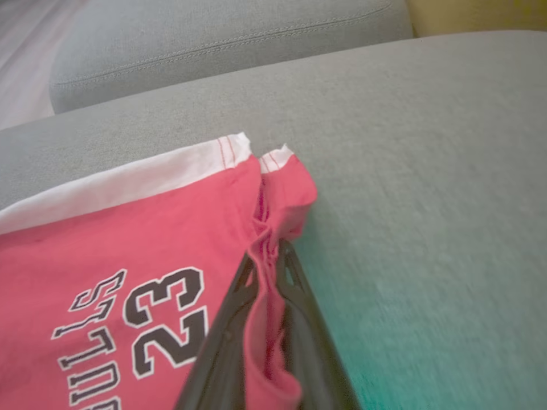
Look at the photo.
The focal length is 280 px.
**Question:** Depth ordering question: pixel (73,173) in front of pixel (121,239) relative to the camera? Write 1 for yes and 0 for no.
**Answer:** 0

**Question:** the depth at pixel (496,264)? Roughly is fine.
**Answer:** roughly 12 cm

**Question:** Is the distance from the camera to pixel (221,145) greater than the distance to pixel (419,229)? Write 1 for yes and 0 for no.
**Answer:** 1

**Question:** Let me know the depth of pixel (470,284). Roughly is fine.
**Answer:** roughly 12 cm

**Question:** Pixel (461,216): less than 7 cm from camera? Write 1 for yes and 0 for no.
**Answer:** 0

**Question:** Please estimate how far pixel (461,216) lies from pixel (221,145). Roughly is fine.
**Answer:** roughly 13 cm

